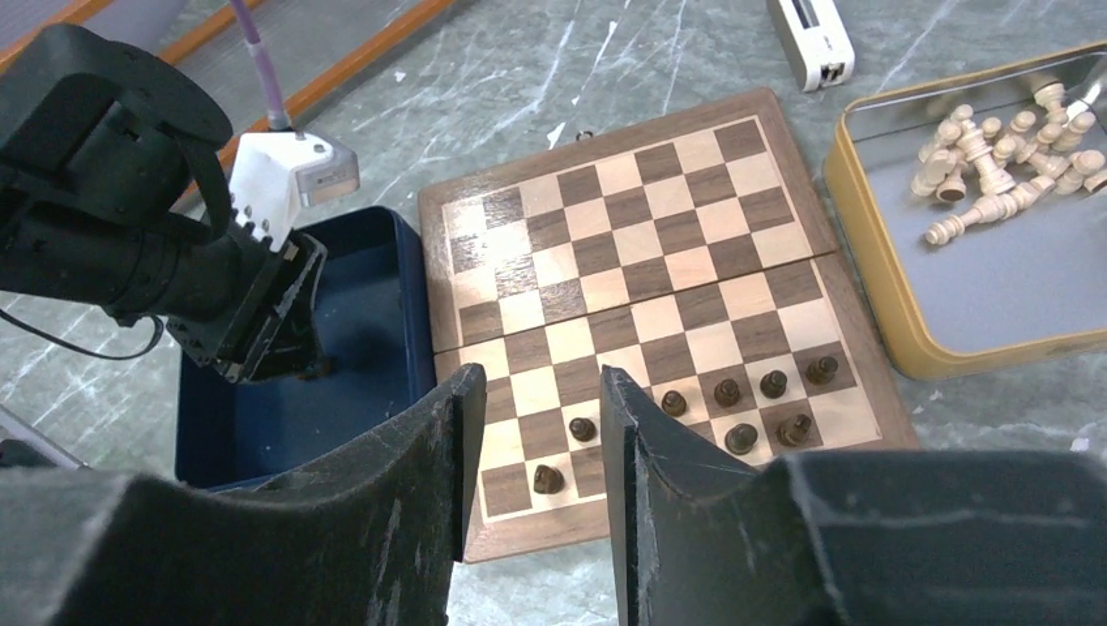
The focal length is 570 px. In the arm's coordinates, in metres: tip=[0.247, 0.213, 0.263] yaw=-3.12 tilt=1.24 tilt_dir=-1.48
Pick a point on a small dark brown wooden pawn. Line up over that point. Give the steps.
Small dark brown wooden pawn: pixel (547, 476)
Spot straight below the gripper: (629, 465)
Gap right in the image ≈ -0.050 m
Gap up in the image ≈ -0.007 m
Image right, in the arm's axes = (cos(yaw), sin(yaw)) = (cos(-3.12), sin(-3.12)) = (-1.000, -0.022)
Image up, in the arm's axes = (-sin(yaw), cos(yaw)) = (0.022, -1.000)
Move = gap right · image right + gap up · image up = -0.050 · (-1.000, -0.022) + (-0.007) · (0.022, -1.000) = (0.050, 0.008) m
Target = tip + move = (0.247, 0.213) + (0.050, 0.008) = (0.297, 0.221) m
Length of the move = √(0.050² + 0.008²) = 0.051 m
Lined up already (within 0.02 m)? 0.051 ≥ 0.02, so no
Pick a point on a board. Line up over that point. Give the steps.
Board: pixel (632, 253)
Spot straight below the gripper: (629, 465)
Gap right in the image ≈ 0.008 m
Gap up in the image ≈ 0.146 m
Image right, in the arm's axes = (cos(yaw), sin(yaw)) = (cos(-3.12), sin(-3.12)) = (-1.000, -0.022)
Image up, in the arm's axes = (-sin(yaw), cos(yaw)) = (0.022, -1.000)
Move = gap right · image right + gap up · image up = 0.008 · (-1.000, -0.022) + 0.146 · (0.022, -1.000) = (-0.005, -0.146) m
Target = tip + move = (0.247, 0.213) + (-0.005, -0.146) = (0.242, 0.067) m
Length of the move = √((-0.005)² + (-0.146)²) = 0.146 m
Lined up already (within 0.02 m)? 0.146 ≥ 0.02, so no
